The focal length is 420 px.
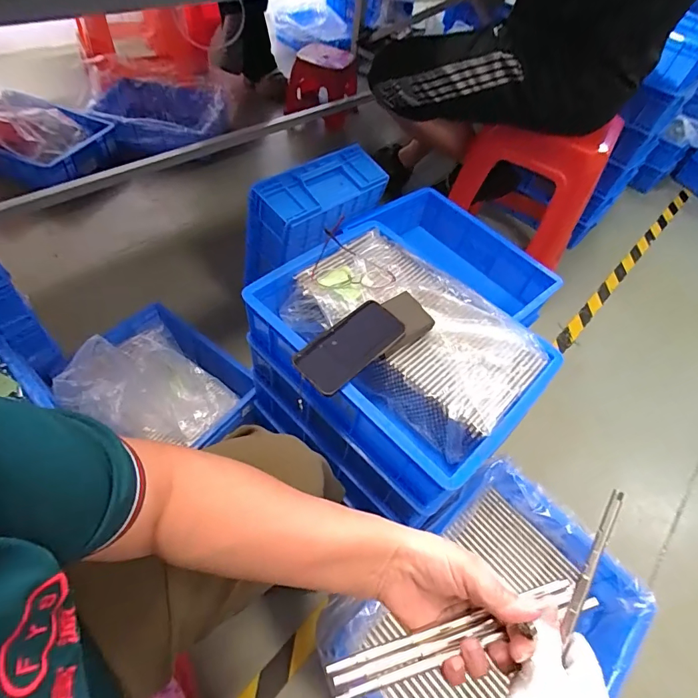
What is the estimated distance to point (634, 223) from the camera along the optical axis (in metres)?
1.612

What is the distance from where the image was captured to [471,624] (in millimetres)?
336

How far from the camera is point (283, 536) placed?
1.088 feet

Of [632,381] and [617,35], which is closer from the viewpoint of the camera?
[617,35]

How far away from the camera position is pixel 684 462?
3.348 feet

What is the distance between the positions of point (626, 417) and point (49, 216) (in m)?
1.651

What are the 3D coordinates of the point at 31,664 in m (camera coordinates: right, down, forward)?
(-0.150, 0.149, 0.197)

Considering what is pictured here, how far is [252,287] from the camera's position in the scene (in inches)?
24.93

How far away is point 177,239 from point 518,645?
1.279 m

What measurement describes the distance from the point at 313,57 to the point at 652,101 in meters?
1.344

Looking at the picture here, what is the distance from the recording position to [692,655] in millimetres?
746

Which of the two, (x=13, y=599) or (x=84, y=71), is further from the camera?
(x=84, y=71)

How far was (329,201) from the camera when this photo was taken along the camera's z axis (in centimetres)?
85.4

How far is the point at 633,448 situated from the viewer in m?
1.038

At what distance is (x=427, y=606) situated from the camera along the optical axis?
0.344m

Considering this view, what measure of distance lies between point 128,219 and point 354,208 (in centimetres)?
72.9

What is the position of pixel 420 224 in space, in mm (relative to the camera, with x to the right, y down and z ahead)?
(180, -316, 1061)

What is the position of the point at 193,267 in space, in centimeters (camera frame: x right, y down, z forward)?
(-46.3, -24.4, 124.8)

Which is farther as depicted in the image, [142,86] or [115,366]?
[142,86]

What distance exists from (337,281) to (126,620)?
1.629ft

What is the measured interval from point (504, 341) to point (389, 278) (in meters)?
0.207

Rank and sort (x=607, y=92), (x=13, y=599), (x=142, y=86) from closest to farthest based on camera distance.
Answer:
(x=13, y=599) → (x=607, y=92) → (x=142, y=86)

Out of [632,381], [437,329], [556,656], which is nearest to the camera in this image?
[556,656]
